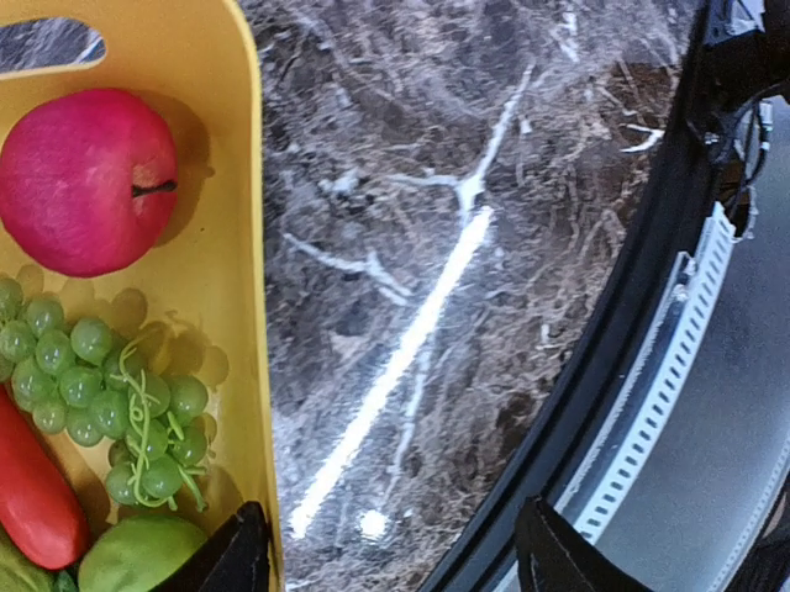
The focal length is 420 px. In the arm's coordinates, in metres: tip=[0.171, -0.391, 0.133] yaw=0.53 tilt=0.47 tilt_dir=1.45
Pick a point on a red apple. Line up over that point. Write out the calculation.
Red apple: at (84, 179)
Going straight down, the gripper lands at: (323, 397)
Gap right in the picture ≈ -0.081 m
Gap up in the picture ≈ 0.091 m
Picture right, in the arm's axes = (cos(yaw), sin(yaw)) = (cos(0.53), sin(0.53)) = (0.863, 0.506)
Picture up, in the arm's axes = (-sin(yaw), cos(yaw)) = (-0.506, 0.863)
Move = gap right × picture right + gap up × picture up = -0.081 × (0.863, 0.506) + 0.091 × (-0.506, 0.863) = (-0.116, 0.038) m
New position = tip + move = (0.171, -0.391) + (-0.116, 0.038) = (0.055, -0.353) m
Distance to move = √((-0.116)² + 0.038²) = 0.122 m
Already lined up (within 0.02 m)? 0.122 ≥ 0.02, so no
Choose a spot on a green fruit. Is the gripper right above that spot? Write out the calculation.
Green fruit: at (142, 556)
Going straight down, the gripper lands at: (323, 397)
Gap right in the picture ≈ -0.080 m
Gap up in the picture ≈ -0.035 m
Picture right, in the arm's axes = (cos(yaw), sin(yaw)) = (cos(0.53), sin(0.53)) = (0.863, 0.506)
Picture up, in the arm's axes = (-sin(yaw), cos(yaw)) = (-0.506, 0.863)
Move = gap right × picture right + gap up × picture up = -0.080 × (0.863, 0.506) + (-0.035) × (-0.506, 0.863) = (-0.051, -0.071) m
New position = tip + move = (0.171, -0.391) + (-0.051, -0.071) = (0.120, -0.462) m
Distance to move = √((-0.051)² + (-0.071)²) = 0.087 m
Lined up (within 0.02 m)? 0.087 ≥ 0.02, so no
